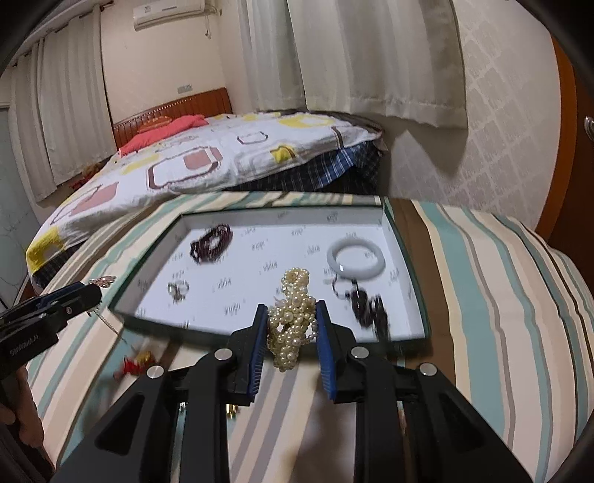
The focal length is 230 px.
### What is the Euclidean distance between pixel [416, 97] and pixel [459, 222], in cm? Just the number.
52

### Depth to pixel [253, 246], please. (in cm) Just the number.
31

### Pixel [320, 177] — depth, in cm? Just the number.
80

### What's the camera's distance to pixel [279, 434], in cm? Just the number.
13

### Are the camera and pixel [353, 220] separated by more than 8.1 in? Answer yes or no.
Yes.

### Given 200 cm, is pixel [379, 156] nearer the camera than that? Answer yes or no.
Yes.

